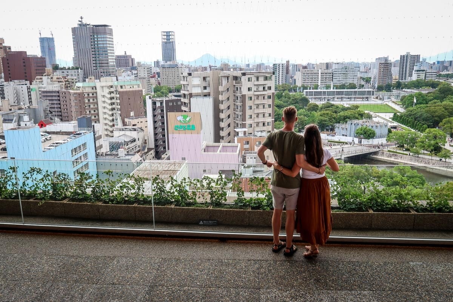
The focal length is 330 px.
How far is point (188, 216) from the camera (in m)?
2.723
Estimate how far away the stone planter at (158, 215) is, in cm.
276.2
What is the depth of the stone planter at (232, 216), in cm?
269.5
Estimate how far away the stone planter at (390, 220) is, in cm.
258.8
